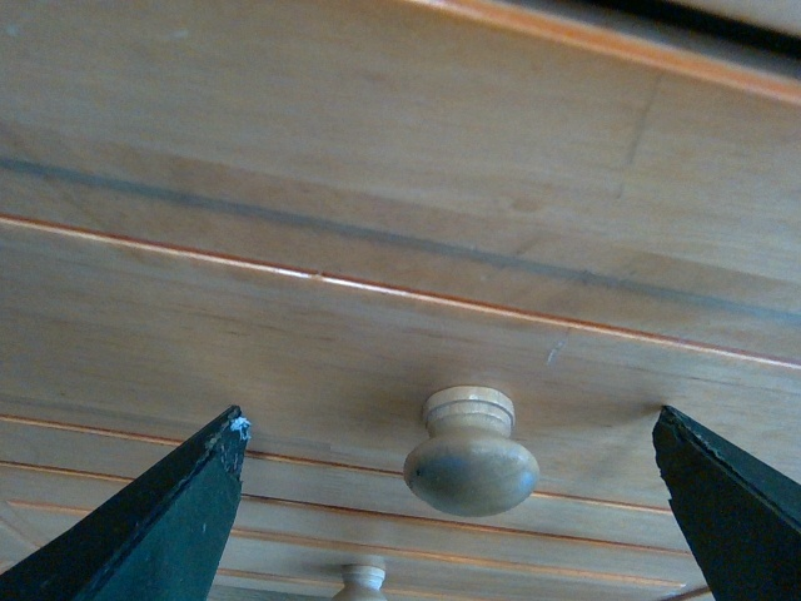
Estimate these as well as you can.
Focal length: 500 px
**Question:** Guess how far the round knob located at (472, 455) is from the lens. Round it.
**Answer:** Approximately 9 cm.

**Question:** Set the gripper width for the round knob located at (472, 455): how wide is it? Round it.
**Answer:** Approximately 2 cm.

